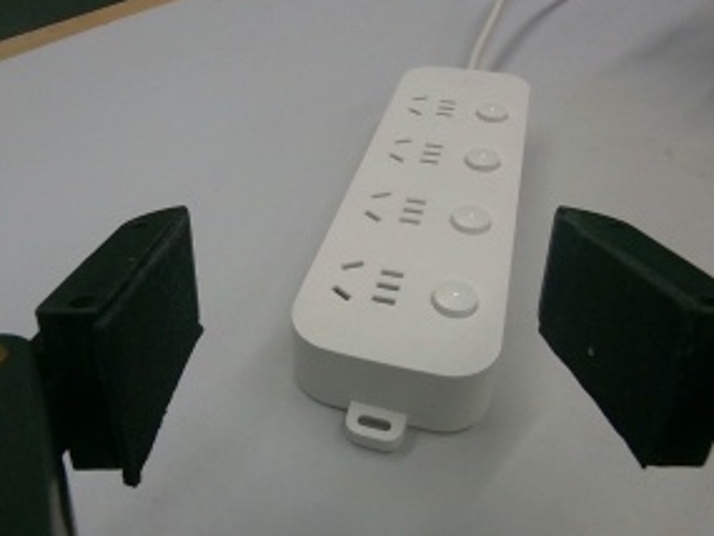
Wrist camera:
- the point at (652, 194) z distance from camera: 10.7 inches
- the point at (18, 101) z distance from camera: 14.1 inches
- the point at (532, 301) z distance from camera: 8.7 inches
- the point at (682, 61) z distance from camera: 14.9 inches
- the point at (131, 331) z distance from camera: 3.1 inches
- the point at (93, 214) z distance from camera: 10.5 inches
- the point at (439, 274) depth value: 7.4 inches
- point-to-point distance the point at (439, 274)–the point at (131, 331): 5.0 inches
